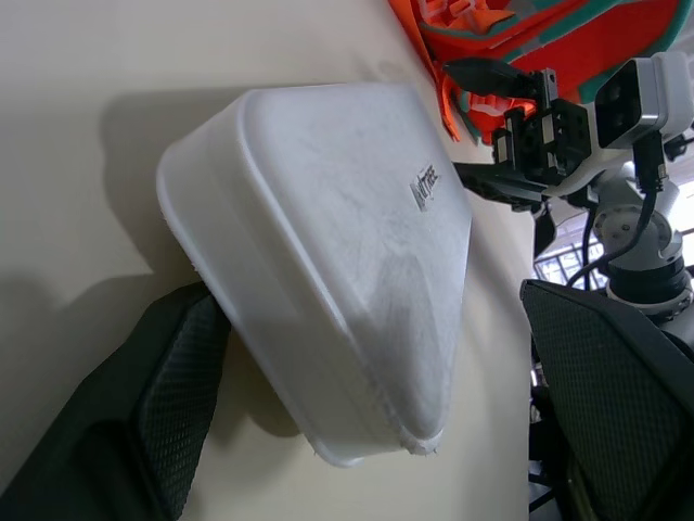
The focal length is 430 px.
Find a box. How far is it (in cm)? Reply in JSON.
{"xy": [324, 238], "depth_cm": 7.6}
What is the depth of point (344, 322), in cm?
7.4
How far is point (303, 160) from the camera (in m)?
0.081
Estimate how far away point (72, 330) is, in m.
0.077
